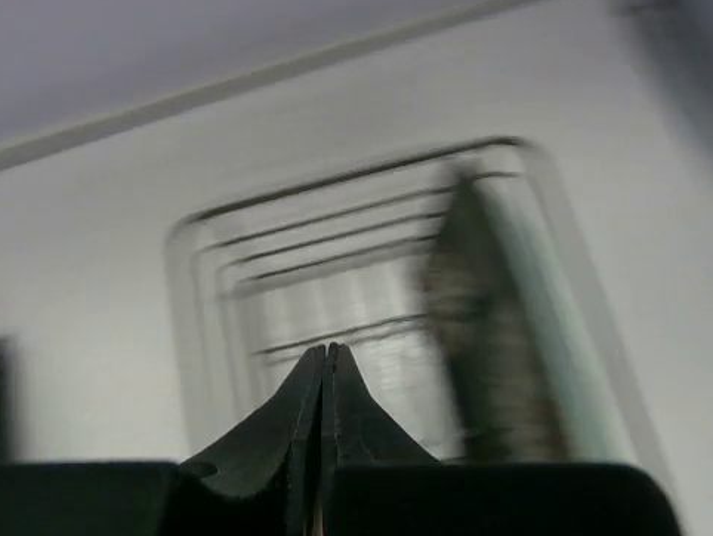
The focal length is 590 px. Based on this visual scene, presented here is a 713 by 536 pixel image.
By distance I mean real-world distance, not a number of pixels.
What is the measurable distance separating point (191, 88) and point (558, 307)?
1.296ft

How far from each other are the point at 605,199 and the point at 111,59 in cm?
44.3

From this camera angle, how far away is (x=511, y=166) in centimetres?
49.6

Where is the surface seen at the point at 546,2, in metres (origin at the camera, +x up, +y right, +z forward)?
(0.248, 0.178, 0.552)

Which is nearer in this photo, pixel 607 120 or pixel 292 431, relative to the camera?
pixel 292 431

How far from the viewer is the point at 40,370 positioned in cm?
48.5

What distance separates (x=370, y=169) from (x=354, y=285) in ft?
0.345

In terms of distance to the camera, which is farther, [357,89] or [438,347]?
[357,89]

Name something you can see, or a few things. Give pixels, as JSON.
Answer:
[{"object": "standing plates", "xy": [487, 316]}]

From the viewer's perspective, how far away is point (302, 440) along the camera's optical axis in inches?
3.44

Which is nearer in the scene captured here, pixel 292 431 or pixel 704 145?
pixel 292 431

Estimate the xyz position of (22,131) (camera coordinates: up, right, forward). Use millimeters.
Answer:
(136, -331, 575)

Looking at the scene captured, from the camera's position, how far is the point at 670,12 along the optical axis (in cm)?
53.2

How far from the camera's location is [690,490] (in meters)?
0.401

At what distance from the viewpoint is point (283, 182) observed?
0.519m

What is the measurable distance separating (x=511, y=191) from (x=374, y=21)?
213 millimetres

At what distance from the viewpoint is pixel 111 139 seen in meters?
0.558

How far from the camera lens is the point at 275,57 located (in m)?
0.566
